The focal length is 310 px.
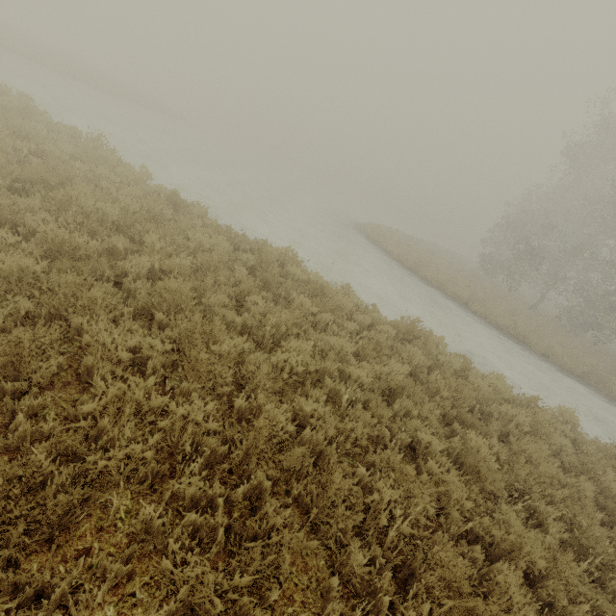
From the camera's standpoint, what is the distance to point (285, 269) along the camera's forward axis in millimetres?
8164

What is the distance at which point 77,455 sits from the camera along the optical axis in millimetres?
2748

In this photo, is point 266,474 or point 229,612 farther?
point 266,474

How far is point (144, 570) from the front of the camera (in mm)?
2418

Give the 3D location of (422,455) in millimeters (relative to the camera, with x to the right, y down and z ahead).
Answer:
(1713, 2219, 4625)

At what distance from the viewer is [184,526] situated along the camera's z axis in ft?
8.80

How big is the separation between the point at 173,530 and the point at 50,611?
2.52 ft

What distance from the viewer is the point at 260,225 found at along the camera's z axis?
13562 mm

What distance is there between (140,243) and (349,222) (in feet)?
69.7

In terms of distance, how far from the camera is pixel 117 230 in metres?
6.68

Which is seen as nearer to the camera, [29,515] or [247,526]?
[29,515]

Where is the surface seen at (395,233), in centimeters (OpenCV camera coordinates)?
(826, -707, 2920)

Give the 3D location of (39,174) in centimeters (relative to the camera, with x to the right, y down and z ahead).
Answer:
(-539, -268, 619)

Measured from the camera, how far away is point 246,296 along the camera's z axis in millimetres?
6105

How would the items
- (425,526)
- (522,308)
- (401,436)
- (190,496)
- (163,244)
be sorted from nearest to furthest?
(190,496), (425,526), (401,436), (163,244), (522,308)

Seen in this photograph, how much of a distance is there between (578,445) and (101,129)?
2311cm

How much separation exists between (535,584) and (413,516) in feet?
7.01

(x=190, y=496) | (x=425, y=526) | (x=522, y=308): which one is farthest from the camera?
(x=522, y=308)

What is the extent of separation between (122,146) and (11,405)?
1607 cm

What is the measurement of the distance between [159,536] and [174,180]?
14.3m

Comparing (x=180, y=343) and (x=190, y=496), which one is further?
(x=180, y=343)

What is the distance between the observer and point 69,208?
5902 millimetres

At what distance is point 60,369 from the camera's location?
345cm
